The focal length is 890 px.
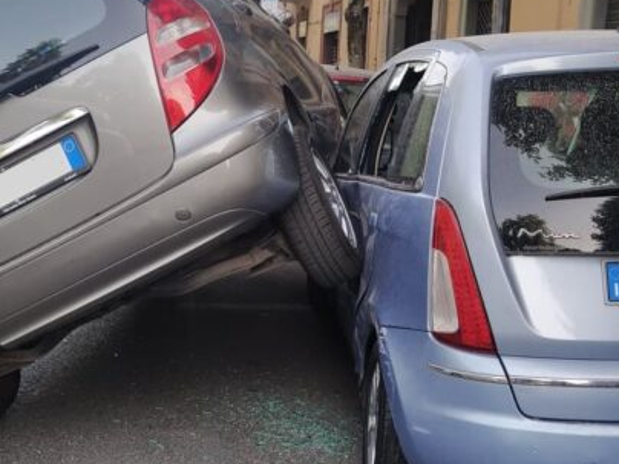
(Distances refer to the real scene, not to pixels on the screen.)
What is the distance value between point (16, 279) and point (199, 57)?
99cm

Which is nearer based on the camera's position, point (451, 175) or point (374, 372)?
point (451, 175)

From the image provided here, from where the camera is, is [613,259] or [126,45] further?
[126,45]

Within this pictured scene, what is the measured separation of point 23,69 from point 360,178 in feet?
4.61

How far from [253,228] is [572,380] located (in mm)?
1451

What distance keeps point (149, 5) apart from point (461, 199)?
4.27 ft

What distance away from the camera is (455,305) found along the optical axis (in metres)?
2.44

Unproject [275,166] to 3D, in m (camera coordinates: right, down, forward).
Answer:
(-0.12, -0.23, 3.12)

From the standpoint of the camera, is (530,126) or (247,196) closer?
(530,126)

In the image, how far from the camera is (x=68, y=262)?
119 inches

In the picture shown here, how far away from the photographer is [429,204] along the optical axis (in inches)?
103

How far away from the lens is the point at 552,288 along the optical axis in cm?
236

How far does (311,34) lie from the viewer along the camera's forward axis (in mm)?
29638

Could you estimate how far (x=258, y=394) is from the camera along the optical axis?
161 inches

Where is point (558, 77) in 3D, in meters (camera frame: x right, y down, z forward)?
(0.74, -0.46, 2.62)

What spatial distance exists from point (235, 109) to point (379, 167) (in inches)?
28.0

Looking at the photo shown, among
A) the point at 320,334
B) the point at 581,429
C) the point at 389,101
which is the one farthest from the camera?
the point at 320,334

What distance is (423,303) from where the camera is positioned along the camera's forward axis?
2.57m

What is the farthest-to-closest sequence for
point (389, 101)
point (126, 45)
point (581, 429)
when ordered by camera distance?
1. point (389, 101)
2. point (126, 45)
3. point (581, 429)

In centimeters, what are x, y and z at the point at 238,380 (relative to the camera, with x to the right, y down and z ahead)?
(-35, 72, 429)

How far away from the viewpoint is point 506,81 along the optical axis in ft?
8.67

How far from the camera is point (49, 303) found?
309 centimetres

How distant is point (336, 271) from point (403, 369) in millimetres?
886
